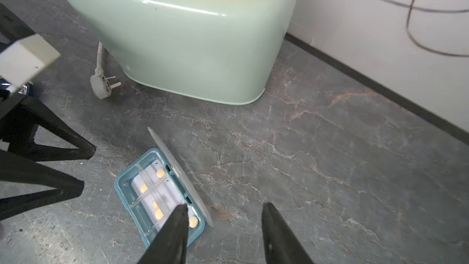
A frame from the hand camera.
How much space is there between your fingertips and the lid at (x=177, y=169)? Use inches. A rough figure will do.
6in

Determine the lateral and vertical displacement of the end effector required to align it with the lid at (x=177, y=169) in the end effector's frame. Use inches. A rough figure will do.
left: 2in, down: 3in

